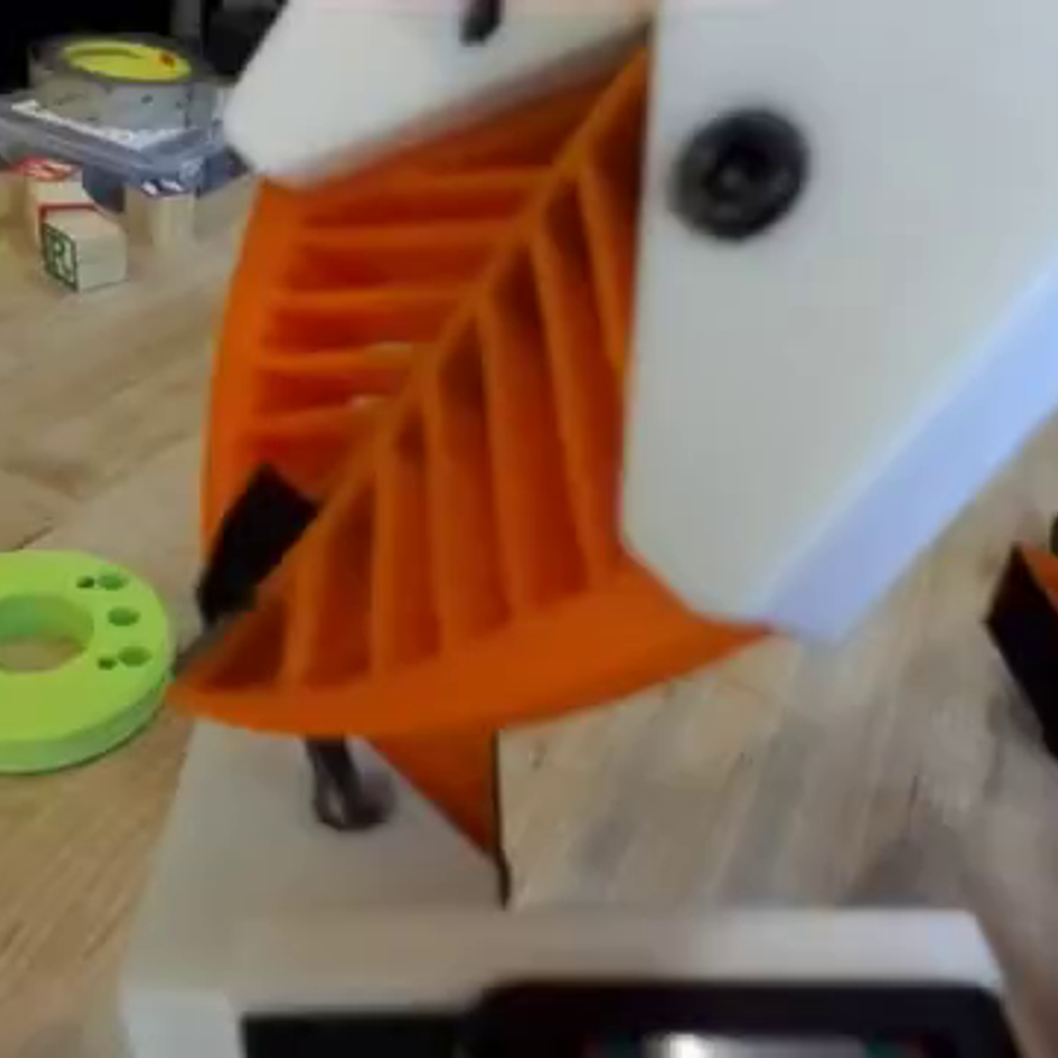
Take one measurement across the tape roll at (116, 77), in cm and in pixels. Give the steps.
Physical size: about 9.9 cm
Opposite edges: (33, 83), (198, 83)
Size in the image = 198 - 33 = 165 px
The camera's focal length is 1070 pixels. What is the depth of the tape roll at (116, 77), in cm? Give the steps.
Depth = focal length * physical size / size in the image = 1070 * 9.9 / 165 = 64.2 cm
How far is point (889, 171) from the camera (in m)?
0.09
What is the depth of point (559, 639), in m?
0.10
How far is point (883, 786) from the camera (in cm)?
39.2
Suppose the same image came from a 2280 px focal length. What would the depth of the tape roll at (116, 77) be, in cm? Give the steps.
Depth = focal length * physical size / size in the image = 2280 * 9.9 / 165 = 136.8 cm
